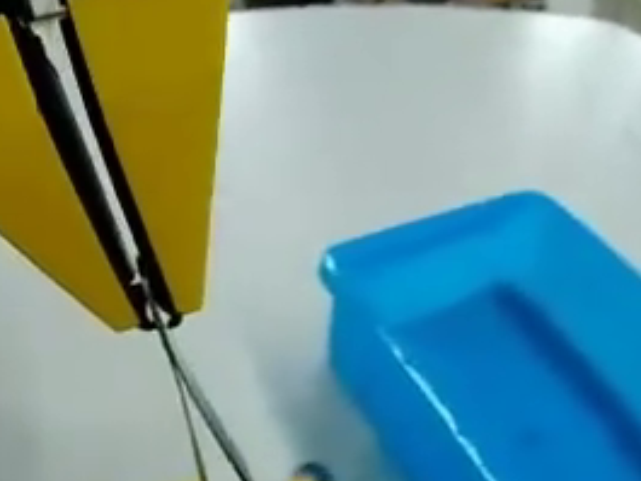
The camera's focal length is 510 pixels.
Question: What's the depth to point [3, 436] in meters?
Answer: about 0.163 m

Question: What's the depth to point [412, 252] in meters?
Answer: about 0.204 m

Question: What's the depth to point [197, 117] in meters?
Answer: about 0.061 m

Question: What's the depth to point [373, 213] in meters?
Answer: about 0.299 m

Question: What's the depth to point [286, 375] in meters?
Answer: about 0.205 m

